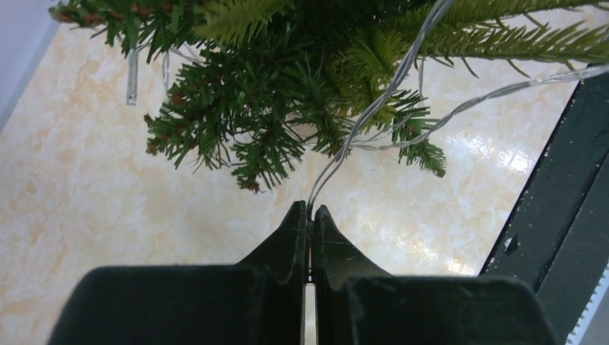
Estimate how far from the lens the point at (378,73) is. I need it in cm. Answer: Maybe 15.0 centimetres.
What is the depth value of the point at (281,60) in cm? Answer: Its depth is about 14.3 centimetres.
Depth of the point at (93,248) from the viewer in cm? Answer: The depth is 44.5 centimetres.
